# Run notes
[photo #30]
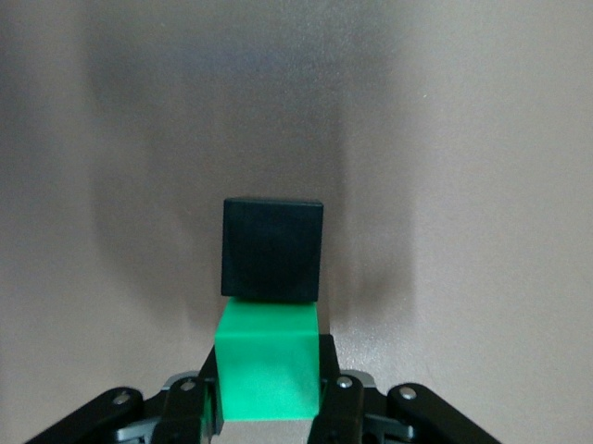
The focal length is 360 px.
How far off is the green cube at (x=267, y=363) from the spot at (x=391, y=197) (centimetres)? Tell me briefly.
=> About 8.8 centimetres, straight-line.
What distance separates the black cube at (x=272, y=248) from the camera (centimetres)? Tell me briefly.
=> Its depth is about 13.3 centimetres.
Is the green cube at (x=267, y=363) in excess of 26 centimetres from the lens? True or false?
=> False.
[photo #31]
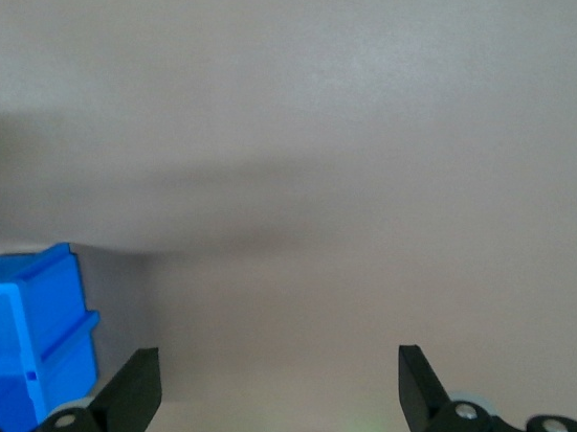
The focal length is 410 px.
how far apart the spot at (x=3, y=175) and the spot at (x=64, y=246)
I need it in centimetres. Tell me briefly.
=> I get 13.4 centimetres.
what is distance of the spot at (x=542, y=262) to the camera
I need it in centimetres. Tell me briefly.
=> About 58.8 centimetres from the camera.
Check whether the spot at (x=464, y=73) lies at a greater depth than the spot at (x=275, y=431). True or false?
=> False.
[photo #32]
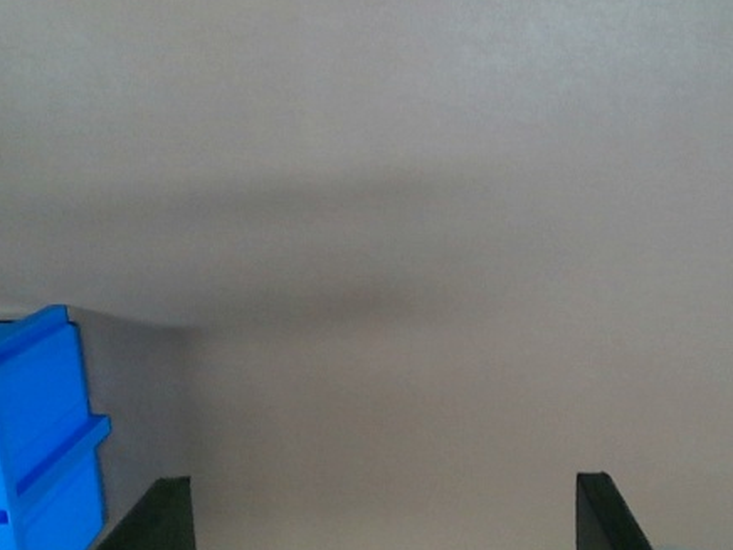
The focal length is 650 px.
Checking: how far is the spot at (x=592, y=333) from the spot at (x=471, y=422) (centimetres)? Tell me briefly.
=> Around 14.3 centimetres, point to point.
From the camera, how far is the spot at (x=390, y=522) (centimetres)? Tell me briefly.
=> I'd estimate 66.5 centimetres.
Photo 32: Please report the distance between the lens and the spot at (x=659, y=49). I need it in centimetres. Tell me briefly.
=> 50.7 centimetres, roughly.
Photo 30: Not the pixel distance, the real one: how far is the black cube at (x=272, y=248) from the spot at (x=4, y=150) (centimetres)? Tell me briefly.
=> I get 13.4 centimetres.
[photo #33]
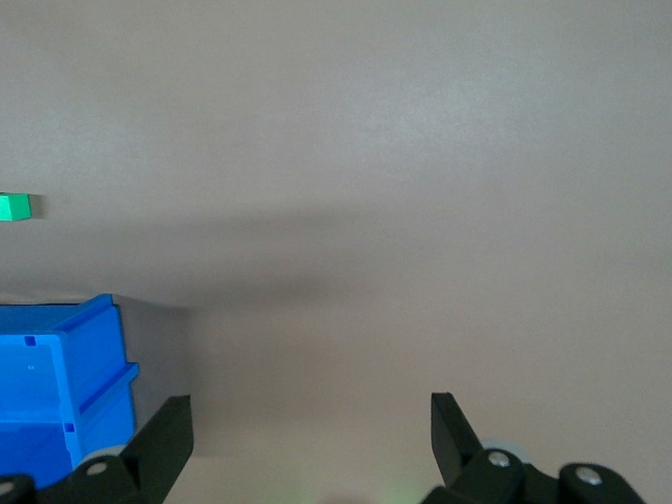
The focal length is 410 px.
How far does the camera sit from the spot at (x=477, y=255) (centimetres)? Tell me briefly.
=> Close to 57.3 centimetres.
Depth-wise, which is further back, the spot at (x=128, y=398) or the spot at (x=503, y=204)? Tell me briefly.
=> The spot at (x=128, y=398).
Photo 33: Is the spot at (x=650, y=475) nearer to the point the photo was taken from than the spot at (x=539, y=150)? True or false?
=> False.
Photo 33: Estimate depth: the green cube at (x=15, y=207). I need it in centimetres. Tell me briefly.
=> Its depth is about 56.8 centimetres.
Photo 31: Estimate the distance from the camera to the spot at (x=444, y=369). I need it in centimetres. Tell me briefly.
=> The camera is 64.6 centimetres from the spot at (x=444, y=369).
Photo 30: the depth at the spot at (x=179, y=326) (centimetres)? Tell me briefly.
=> About 16.7 centimetres from the camera.
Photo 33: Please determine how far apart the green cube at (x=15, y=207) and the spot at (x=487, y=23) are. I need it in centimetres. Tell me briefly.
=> Approximately 68.4 centimetres.
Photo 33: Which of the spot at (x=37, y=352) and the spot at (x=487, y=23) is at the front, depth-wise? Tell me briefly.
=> The closer one is the spot at (x=487, y=23).
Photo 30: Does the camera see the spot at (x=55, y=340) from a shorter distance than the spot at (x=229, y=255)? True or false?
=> False.
